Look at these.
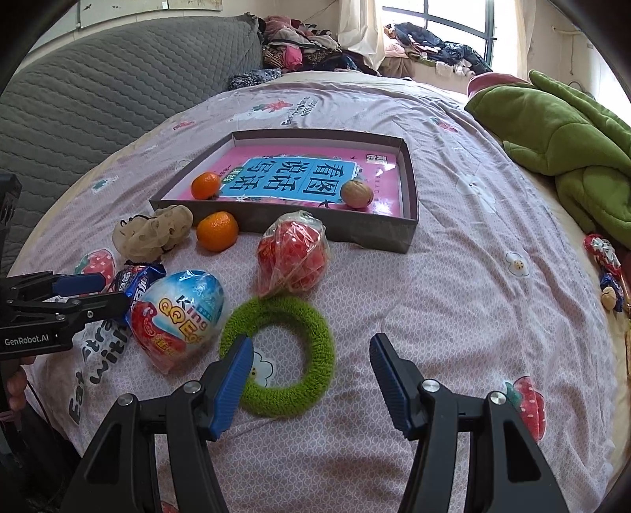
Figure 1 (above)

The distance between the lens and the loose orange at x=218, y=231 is 20.5cm.
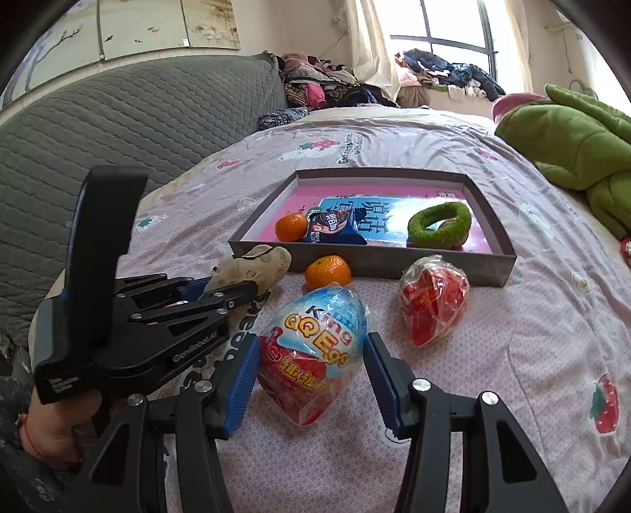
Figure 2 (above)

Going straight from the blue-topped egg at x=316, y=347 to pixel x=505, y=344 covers 15.5cm.
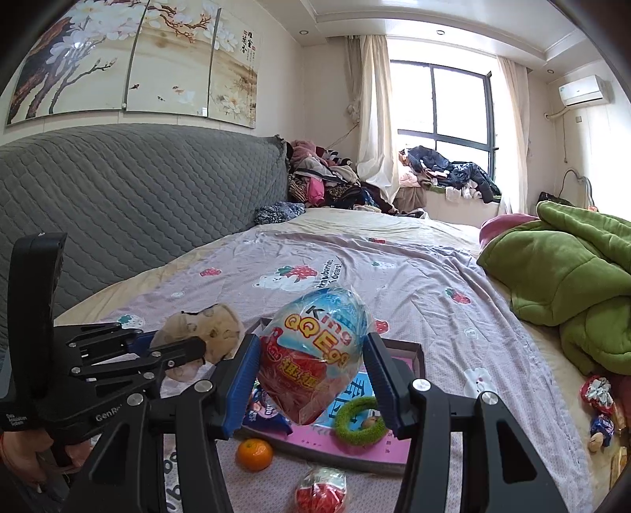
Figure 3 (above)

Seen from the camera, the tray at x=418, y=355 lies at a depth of 36.3cm.
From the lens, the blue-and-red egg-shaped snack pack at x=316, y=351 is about 10.5cm away.
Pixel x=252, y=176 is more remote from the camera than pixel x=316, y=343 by 127.6cm.
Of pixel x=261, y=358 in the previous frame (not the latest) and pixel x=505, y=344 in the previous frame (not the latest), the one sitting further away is pixel x=505, y=344 in the previous frame (not the latest).
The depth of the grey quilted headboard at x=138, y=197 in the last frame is 67.9cm.
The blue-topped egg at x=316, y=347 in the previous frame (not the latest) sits 10.5cm from the camera.
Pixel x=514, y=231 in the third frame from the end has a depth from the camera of 22.2cm.
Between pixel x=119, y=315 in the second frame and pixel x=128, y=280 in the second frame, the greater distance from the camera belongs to pixel x=128, y=280 in the second frame.
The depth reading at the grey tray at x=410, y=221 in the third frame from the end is 18.6cm.
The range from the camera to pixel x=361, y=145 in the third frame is 227.3cm.
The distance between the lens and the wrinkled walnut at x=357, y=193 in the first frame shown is 22.2cm.
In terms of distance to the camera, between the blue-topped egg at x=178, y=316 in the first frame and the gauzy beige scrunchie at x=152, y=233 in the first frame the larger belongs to the gauzy beige scrunchie.
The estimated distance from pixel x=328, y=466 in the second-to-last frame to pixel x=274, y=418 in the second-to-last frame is 5.0cm.
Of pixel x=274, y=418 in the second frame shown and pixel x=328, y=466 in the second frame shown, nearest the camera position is pixel x=328, y=466 in the second frame shown.
